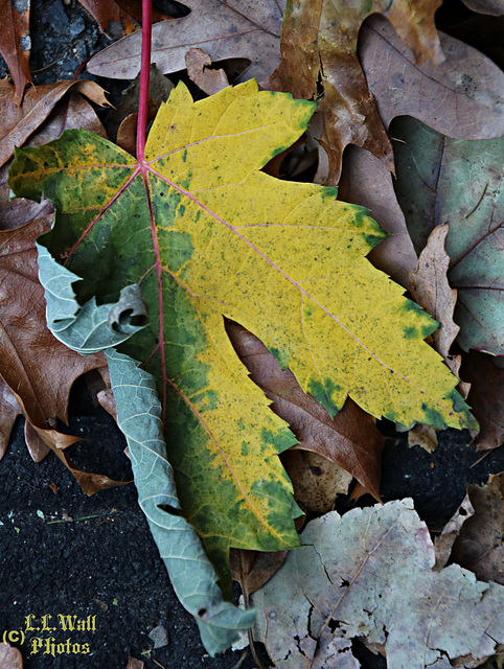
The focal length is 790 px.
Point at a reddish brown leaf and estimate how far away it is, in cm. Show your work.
Location: (312, 417)
Edges: (226, 329), (379, 476)
Apparent size = √((379 - 226)² + (476 - 329)²) = 212 px
Actual size ≈ 4.7 cm
Depth = focal length · actual size / apparent size = 790 · 4.7 / 212 = 17.5 cm
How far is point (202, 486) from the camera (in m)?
0.168
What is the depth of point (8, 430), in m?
0.186
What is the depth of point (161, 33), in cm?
17.9
